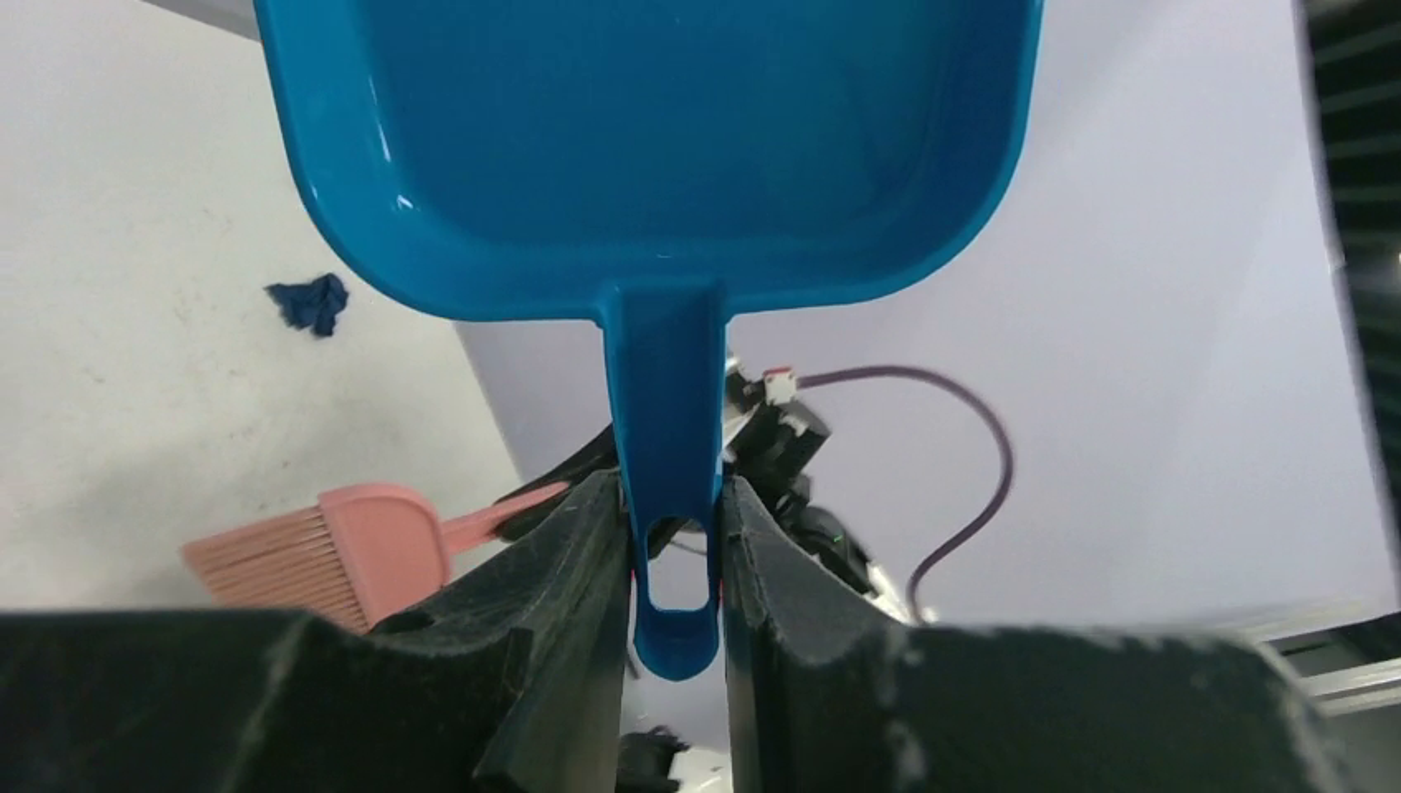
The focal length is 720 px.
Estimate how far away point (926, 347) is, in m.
0.801
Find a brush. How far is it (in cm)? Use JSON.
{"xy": [314, 554], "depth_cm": 35.7}
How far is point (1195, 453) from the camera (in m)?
0.822
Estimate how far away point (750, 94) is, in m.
0.124
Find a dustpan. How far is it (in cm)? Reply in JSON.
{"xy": [661, 149], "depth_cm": 12.7}
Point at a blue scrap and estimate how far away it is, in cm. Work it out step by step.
Position in the image: (309, 303)
Edge pixels: (280, 314), (348, 301)
Size in pixels = √((348 − 280)² + (314 − 301)²) = 69 px
Real size ≈ 5.9 cm
Depth = focal length × real size ÷ size in pixels = 720 × 5.9 ÷ 69 = 61.6 cm
